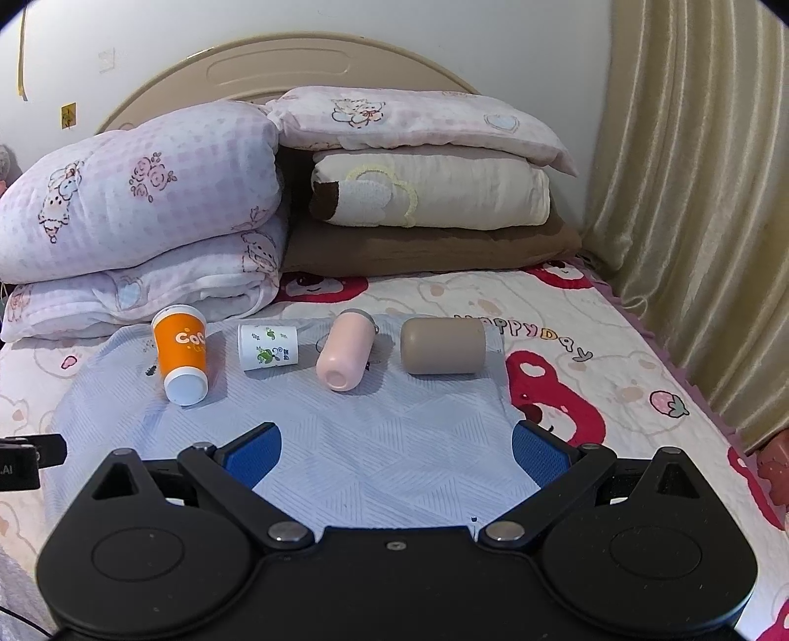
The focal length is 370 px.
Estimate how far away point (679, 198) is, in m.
0.758
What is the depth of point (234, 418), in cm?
42.3
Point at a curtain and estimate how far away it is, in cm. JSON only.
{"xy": [691, 197], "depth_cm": 71.2}
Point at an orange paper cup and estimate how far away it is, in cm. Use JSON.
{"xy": [180, 353], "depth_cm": 42.0}
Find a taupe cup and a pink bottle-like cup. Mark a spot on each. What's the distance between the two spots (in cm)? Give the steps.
Taupe cup: pixel (443, 345), depth ≈ 46.6 cm
Pink bottle-like cup: pixel (345, 351), depth ≈ 45.4 cm
Offset across the image ≈ 12.3 cm
Depth offset = 46.6 − 45.4 = 1.2 cm
Distance = √(offset across the image² + depth offset²) = √(12.3² + 1.2²) = 12.4 cm
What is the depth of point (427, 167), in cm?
62.5
